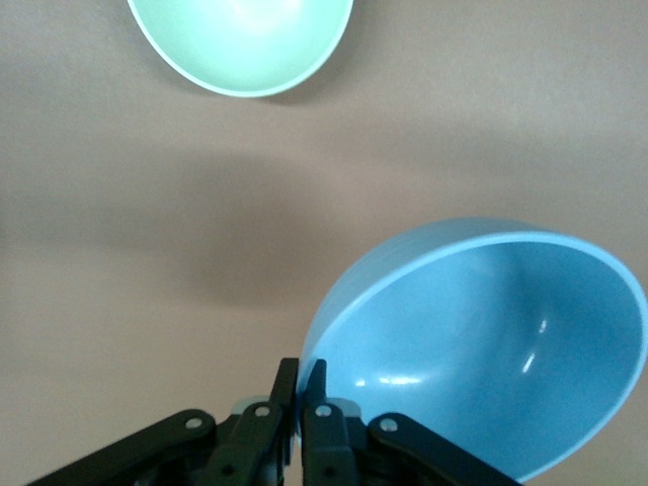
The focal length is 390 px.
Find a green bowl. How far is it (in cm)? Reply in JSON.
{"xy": [239, 48], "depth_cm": 27.5}
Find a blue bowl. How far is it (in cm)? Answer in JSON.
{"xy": [498, 331], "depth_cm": 18.7}
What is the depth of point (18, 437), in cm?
40.7
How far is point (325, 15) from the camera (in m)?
0.258
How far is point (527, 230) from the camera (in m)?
0.118
